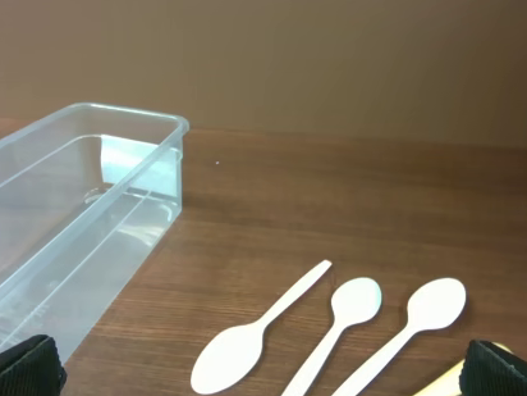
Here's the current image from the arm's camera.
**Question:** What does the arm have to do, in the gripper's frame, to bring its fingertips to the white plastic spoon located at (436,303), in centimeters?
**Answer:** 14.2 centimeters to the right, 14.1 centimeters down, 20.4 centimeters forward

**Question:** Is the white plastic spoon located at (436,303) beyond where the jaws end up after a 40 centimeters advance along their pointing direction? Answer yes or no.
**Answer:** no

